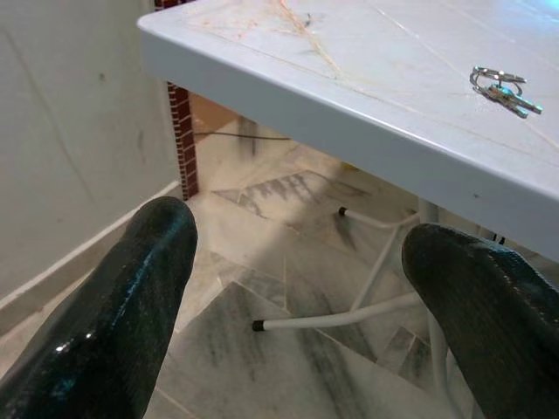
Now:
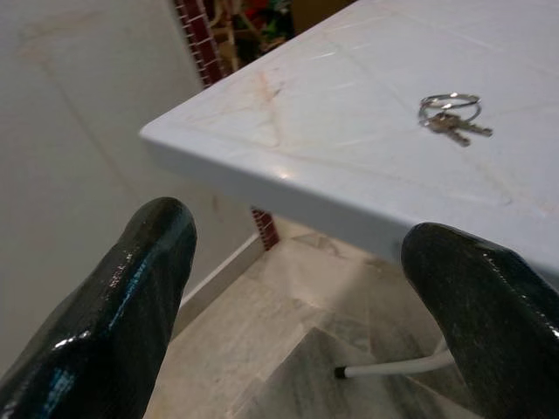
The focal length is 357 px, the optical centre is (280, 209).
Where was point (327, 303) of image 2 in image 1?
[246, 259]
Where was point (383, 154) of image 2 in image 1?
[455, 110]
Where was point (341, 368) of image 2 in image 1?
[260, 322]
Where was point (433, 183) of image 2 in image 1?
[512, 144]
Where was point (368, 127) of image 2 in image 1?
[426, 81]
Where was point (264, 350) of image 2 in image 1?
hidden
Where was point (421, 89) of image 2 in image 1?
[462, 59]
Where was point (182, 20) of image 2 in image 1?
out of view
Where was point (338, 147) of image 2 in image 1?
[405, 94]
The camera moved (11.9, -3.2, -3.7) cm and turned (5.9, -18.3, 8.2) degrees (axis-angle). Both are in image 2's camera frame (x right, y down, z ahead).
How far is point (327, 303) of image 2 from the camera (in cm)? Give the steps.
Same point in image 1: (246, 259)
Lens distortion: small
Corrected for the turn = (246, 259) rotated by (-5.9, 18.3, -8.2) degrees = (372, 295)
Disparity in x = 372 - 327 = 45 px
Pixels from centre = 372 - 280 = 92 px
Depth = (focal length * move right - pixels from centre * move ahead) / disparity = (357 * 11.9 - 92 * (-3.7)) / 45 = (4248.3 - (-340.4)) / 45 = 4588.7 / 45 = 102.0 cm
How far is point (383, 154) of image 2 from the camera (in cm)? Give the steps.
Same point in image 1: (455, 110)
Lens distortion: small
Corrected for the turn = (455, 110) rotated by (-5.9, 18.3, -8.2) degrees = (601, 92)
Disparity in x = 601 - 383 = 218 px
Pixels from centre = 601 - 280 = 321 px
Depth = (focal length * move right - pixels from centre * move ahead) / disparity = (357 * 11.9 - 321 * (-3.7)) / 218 = (4248.3 - (-1187.7)) / 218 = 5436 / 218 = 24.9 cm
